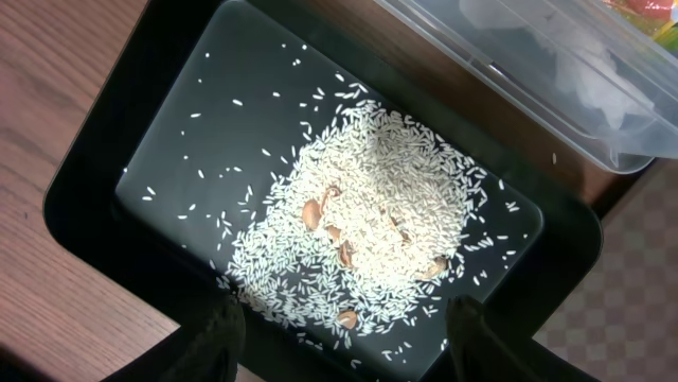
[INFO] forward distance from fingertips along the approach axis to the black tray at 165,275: 103 mm
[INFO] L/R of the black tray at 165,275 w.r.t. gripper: left
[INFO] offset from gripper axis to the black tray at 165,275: left 113 mm, then down 73 mm
